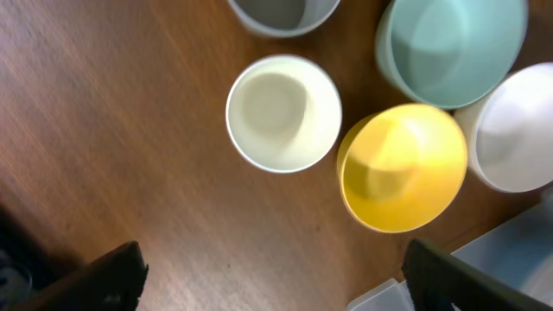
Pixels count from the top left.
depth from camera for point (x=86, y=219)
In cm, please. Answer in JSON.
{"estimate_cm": 26}
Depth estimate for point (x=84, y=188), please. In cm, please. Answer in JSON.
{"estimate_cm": 26}
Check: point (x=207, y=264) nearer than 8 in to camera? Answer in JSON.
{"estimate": false}
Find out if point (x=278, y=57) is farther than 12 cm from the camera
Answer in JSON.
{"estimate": true}
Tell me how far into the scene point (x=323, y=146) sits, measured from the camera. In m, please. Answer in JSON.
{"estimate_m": 0.20}
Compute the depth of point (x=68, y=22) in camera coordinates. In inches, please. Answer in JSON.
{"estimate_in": 9}
